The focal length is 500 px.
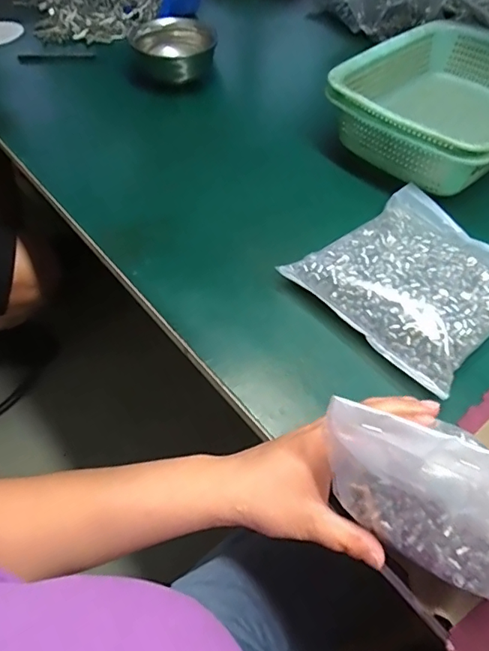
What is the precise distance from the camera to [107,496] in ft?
1.160

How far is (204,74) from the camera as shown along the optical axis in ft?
2.252

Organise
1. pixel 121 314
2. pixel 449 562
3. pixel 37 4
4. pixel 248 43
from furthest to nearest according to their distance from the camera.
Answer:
pixel 121 314
pixel 248 43
pixel 37 4
pixel 449 562

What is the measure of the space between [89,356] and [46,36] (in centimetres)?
72.1

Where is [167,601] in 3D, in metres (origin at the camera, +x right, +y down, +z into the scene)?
(-0.042, 0.149, 0.281)

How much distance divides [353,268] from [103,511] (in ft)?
0.951

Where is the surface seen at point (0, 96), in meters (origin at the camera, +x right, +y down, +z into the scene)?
(-0.414, -0.389, 0.824)

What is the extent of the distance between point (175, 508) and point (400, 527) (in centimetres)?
14.6

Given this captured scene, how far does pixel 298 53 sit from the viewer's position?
908mm

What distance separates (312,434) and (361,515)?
5.9 cm

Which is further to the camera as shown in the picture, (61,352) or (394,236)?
(61,352)

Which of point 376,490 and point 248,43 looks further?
point 248,43

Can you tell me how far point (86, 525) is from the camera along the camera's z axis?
0.342 m

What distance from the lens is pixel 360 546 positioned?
32.4 cm

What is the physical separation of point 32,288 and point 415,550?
0.668m

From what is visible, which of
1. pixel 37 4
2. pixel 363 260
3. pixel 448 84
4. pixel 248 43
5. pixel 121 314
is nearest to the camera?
pixel 363 260

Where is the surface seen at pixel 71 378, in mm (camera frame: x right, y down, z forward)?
(-432, 130, 1262)

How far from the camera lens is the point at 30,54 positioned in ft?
2.539

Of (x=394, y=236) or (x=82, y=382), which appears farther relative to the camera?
(x=82, y=382)

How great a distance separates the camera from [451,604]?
0.338 m

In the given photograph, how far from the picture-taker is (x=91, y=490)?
358 millimetres

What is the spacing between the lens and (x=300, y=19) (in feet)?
2.900

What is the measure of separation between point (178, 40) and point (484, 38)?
1.413 feet
